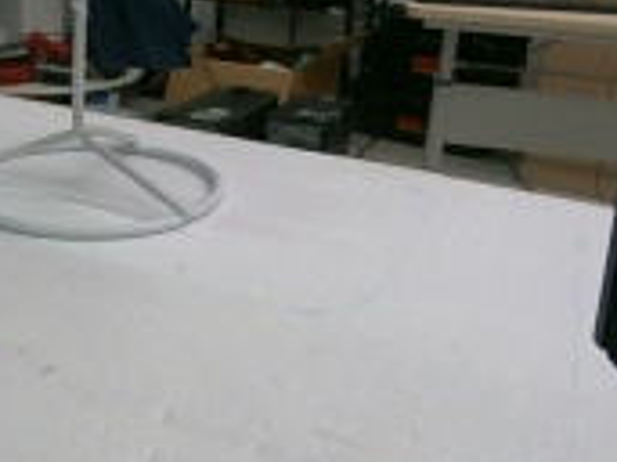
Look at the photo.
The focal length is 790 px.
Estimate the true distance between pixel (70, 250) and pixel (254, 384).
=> Roughly 11.8 centimetres in a straight line.
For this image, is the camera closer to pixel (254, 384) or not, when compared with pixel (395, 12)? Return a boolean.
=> True
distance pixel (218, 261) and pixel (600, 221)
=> About 20.3 centimetres, straight-line.
